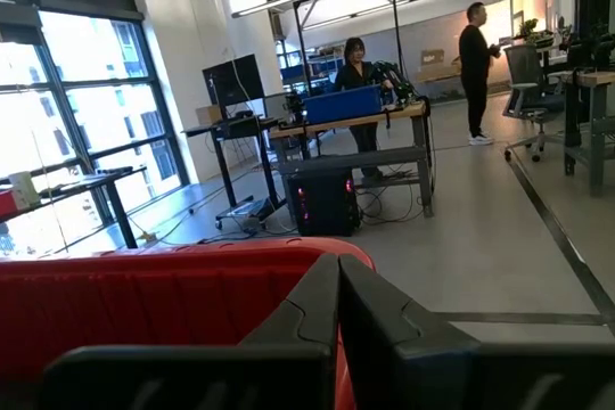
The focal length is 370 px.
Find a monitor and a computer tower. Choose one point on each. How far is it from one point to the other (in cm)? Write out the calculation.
Monitor: at (226, 91), depth ≈ 318.0 cm
Computer tower: at (322, 194), depth ≈ 296.2 cm
Difference in the image plane ≈ 122.2 cm
Depth difference = 318.0 - 296.2 = 21.8 cm
Total distance = √(difference in the image plane² + depth difference²) = √(122.2² + 21.8²) = 124.1 cm
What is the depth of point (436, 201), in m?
3.107
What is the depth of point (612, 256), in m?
1.885
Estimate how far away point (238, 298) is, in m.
0.309
